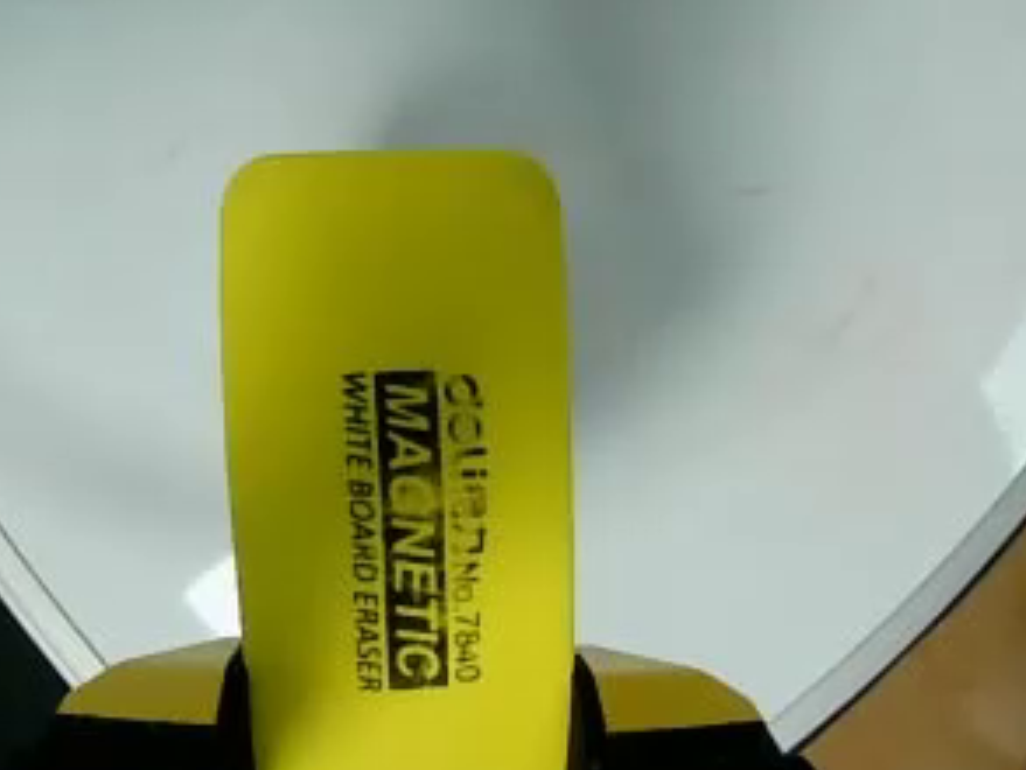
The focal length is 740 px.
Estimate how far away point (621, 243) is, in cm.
19.9
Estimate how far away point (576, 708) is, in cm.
8.9
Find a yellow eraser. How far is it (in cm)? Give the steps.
Pixel: (397, 327)
Edge pixels: (234, 512), (570, 502)
Size in the image = sqrt((570 - 234)^2 + (512 - 502)^2) = 336 px
Physical size: about 4.3 cm
Distance from the camera = focal length * physical size / size in the image = 740 * 4.3 / 336 = 9.5 cm
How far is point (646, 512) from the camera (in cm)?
20.1
